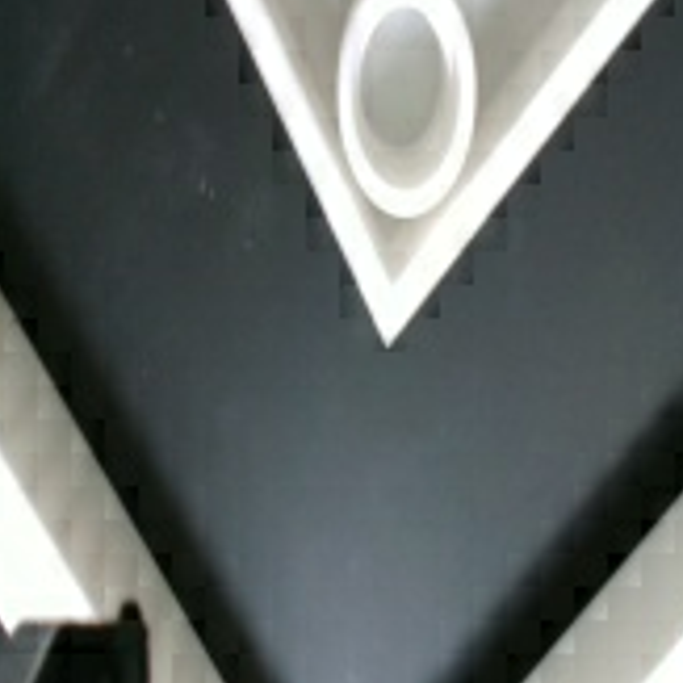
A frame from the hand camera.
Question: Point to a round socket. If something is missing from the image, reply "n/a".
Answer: (408,81)

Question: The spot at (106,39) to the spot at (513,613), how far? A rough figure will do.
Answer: 15 centimeters.

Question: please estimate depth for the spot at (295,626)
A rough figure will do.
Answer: 20 centimeters.

